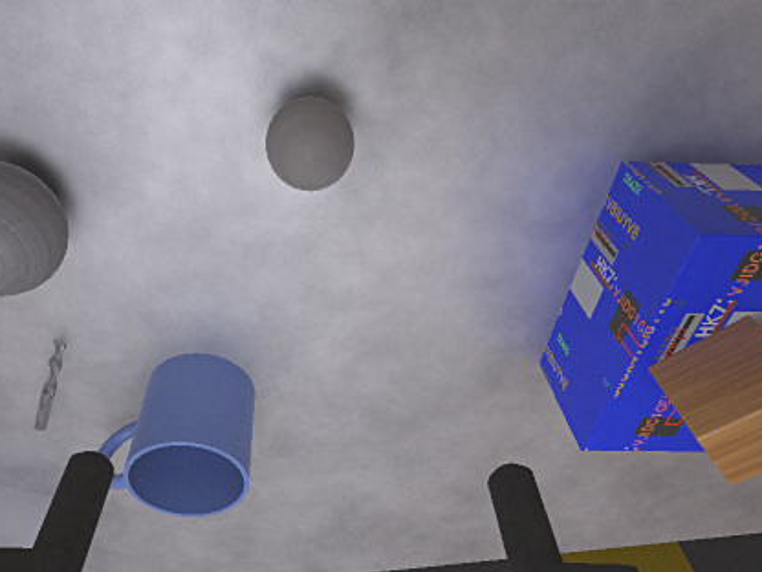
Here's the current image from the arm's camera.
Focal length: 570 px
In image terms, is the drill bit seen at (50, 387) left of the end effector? yes
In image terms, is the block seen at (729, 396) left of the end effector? no
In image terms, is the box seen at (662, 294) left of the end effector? no
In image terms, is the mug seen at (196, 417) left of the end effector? yes
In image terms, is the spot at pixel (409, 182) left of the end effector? no
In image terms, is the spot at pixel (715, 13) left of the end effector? no
